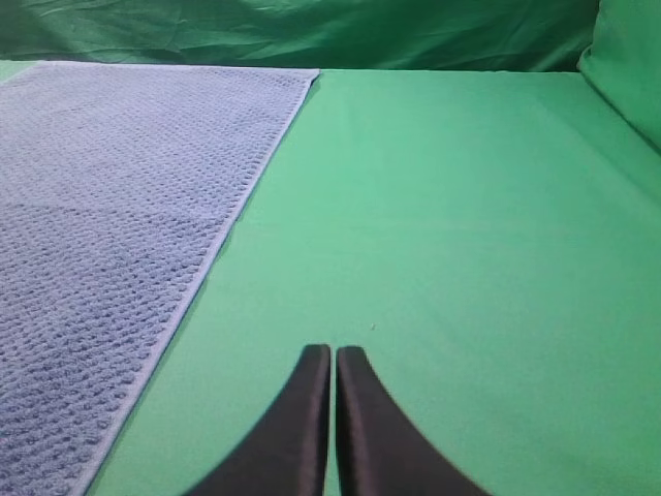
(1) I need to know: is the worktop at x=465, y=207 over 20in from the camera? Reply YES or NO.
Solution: NO
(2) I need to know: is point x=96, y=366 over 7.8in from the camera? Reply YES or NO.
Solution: YES
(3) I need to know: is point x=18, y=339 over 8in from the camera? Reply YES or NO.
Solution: YES
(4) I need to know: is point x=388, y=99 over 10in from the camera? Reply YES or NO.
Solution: YES
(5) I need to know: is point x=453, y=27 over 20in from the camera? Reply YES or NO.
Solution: YES
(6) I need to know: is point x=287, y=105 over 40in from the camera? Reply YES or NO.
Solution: NO
